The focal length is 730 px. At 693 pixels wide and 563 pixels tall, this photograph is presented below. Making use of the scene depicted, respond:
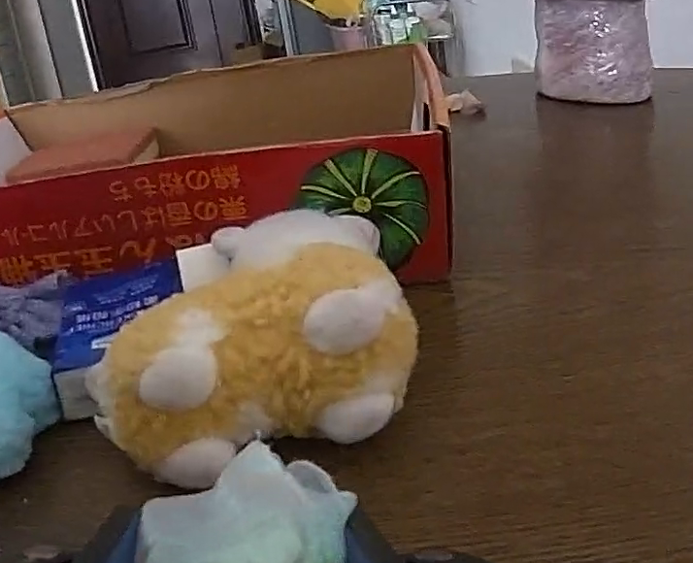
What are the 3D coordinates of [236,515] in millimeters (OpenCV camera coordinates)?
(-20, 44, 129)

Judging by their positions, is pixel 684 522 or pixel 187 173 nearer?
pixel 684 522

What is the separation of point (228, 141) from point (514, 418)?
1.166ft

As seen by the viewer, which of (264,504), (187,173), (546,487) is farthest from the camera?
(187,173)

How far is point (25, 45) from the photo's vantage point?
373.7 centimetres

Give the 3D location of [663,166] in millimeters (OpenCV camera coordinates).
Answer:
(209, -77, 439)

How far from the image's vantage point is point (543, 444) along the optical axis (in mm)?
224

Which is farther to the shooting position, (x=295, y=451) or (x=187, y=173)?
(x=187, y=173)

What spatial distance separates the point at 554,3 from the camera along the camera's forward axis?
1.844ft

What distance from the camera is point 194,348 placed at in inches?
8.01

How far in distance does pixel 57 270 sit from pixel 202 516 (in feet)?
0.779

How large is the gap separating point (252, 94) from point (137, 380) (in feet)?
1.157

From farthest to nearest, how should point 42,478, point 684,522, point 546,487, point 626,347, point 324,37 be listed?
point 324,37
point 626,347
point 42,478
point 546,487
point 684,522

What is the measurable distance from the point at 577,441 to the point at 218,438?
115 millimetres

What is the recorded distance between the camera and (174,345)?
204mm

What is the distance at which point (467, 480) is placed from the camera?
213mm

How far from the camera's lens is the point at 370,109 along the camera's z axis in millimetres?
513

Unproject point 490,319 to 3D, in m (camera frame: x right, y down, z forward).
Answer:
(0.060, 0.015, 0.294)

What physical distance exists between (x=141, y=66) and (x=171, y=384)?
15.876ft

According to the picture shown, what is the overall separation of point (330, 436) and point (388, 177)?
125 mm

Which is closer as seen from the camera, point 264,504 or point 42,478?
point 264,504

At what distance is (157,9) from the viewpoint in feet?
14.623

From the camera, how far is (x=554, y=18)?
0.569 meters
